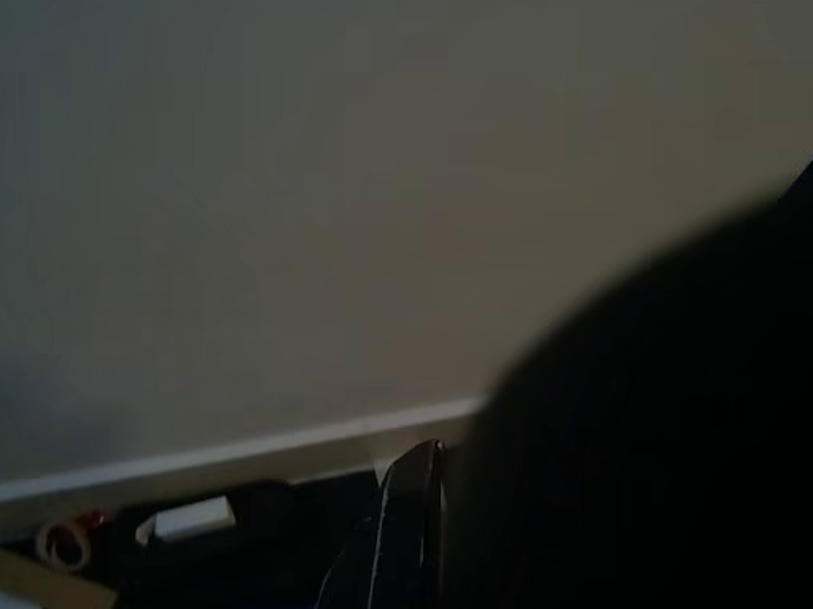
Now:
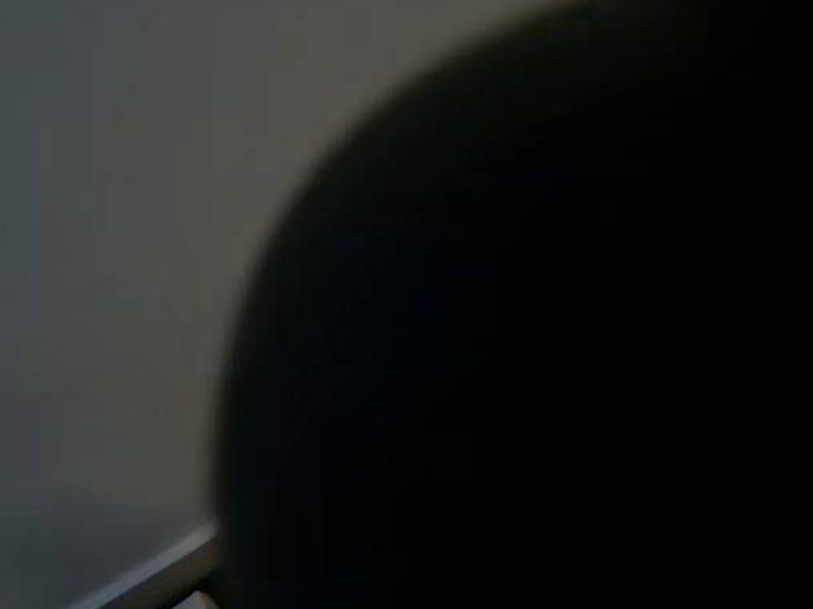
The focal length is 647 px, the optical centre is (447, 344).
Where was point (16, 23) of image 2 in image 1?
out of view
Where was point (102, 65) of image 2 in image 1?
out of view
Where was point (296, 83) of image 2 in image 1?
out of view
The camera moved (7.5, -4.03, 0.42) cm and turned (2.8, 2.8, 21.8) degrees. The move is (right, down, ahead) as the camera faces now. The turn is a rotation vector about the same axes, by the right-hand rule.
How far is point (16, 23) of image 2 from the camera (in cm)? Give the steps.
In image 1: out of view, so can't triangulate
Depth by eye ≈ 27.8 cm
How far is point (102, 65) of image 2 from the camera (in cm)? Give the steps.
In image 1: out of view, so can't triangulate
Depth by eye ≈ 30.6 cm
